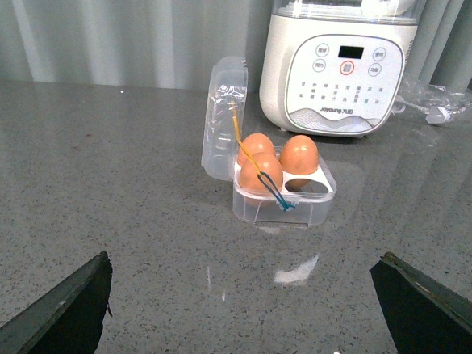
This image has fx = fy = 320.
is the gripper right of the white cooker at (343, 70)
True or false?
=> False
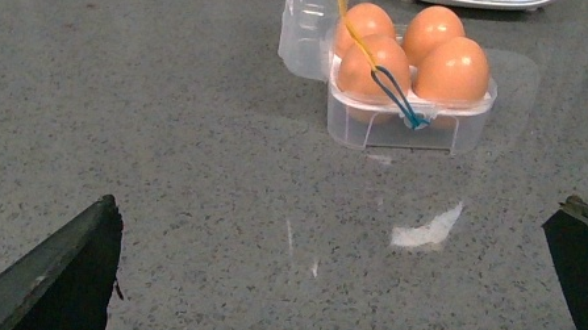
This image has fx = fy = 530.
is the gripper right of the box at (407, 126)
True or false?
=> False
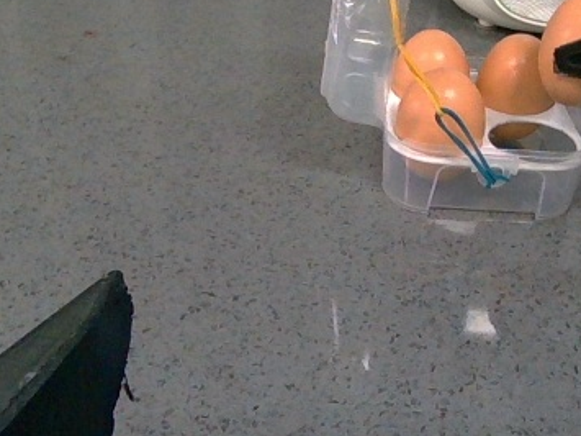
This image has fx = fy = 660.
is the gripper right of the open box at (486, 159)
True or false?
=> False
